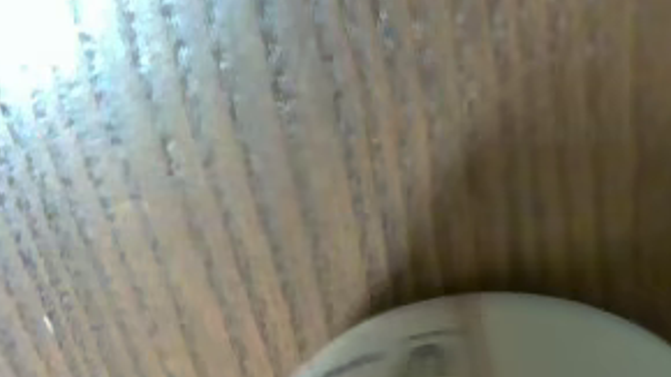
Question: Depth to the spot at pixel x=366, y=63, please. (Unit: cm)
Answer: Roughly 8.2 cm.

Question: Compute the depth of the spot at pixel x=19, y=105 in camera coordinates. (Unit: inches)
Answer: Roughly 3.6 in.

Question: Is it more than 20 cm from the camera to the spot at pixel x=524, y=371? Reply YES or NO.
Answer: NO.

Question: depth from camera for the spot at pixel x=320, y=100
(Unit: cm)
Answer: Roughly 8.5 cm.

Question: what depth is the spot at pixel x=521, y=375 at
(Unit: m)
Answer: Roughly 0.075 m.

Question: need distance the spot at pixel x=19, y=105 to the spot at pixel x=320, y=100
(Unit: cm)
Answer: Roughly 3.4 cm.

